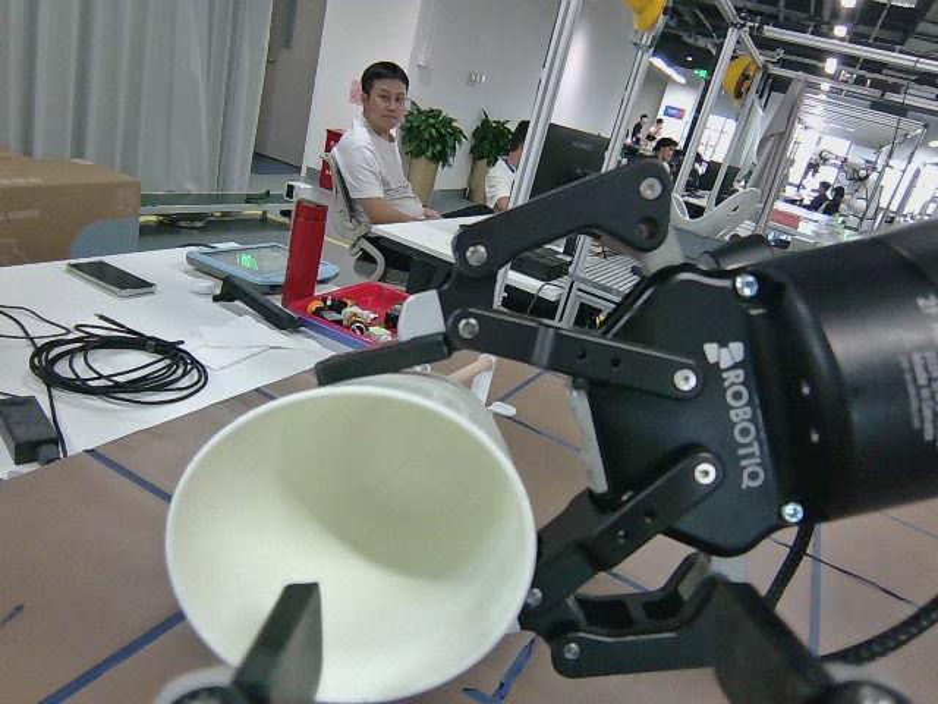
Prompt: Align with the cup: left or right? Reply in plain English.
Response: Hmm, left.

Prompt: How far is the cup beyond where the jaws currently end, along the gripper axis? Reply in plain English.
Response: 5.7 cm or so.

